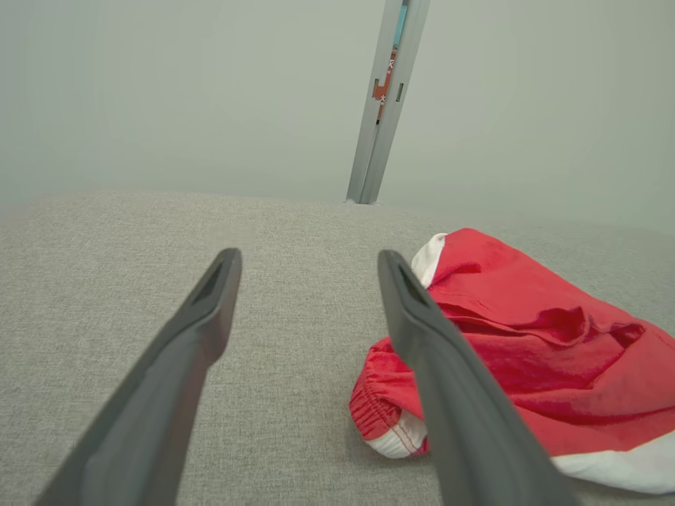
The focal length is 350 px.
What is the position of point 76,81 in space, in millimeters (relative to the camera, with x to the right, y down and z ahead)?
(-491, -325, 576)

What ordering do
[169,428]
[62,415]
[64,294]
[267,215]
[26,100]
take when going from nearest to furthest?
[169,428] → [62,415] → [64,294] → [267,215] → [26,100]

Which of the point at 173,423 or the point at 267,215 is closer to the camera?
the point at 173,423

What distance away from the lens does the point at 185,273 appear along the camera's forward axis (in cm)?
28.5

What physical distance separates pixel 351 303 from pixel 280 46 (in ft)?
1.788

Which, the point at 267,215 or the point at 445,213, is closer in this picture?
the point at 267,215

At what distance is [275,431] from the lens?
196 mm

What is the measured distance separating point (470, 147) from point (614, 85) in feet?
1.075

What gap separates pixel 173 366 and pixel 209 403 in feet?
0.514

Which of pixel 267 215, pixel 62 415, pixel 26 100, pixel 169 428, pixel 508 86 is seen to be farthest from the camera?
pixel 508 86

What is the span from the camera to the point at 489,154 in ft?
2.669

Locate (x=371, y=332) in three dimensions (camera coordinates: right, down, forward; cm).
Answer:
(2.6, 6.1, 27.0)

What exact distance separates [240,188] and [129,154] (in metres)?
0.243

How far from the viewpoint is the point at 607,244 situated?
0.516m

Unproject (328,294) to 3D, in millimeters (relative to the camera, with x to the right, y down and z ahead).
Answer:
(-8, 35, 296)

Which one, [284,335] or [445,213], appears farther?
[445,213]

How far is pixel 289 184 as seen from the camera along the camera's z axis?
76.7 cm

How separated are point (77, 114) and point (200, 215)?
1.577 feet

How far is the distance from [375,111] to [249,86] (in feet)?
0.848

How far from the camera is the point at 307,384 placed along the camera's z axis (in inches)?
8.81

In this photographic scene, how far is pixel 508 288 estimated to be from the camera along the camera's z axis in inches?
10.62

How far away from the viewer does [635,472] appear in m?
0.212

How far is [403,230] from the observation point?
427 millimetres
